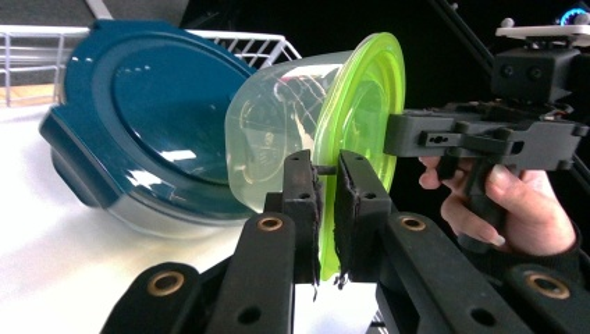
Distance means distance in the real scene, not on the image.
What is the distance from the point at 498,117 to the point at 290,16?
1.256 meters

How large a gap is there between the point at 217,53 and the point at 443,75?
1008mm

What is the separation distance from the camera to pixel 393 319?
6.8cm

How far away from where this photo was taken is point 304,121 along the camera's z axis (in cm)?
13.2

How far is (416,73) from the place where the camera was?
1.080 m

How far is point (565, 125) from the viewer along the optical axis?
0.591 ft

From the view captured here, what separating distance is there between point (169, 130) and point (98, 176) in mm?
46

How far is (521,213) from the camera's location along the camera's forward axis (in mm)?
218

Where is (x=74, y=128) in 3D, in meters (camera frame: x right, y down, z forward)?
(-0.099, -0.017, 0.134)

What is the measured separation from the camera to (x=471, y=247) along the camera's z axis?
0.829 ft

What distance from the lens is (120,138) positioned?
14.6 cm

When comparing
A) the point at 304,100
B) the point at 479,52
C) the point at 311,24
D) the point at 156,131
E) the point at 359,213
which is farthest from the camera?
the point at 311,24

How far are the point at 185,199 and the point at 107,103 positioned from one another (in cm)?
6.3

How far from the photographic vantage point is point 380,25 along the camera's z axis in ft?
3.601

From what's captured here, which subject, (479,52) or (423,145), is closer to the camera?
(423,145)

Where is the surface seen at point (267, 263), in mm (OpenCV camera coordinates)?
(-5, 18, 58)

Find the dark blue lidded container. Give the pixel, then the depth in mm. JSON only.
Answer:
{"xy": [131, 118], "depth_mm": 155}

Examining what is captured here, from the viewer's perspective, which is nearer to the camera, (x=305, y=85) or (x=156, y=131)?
(x=305, y=85)
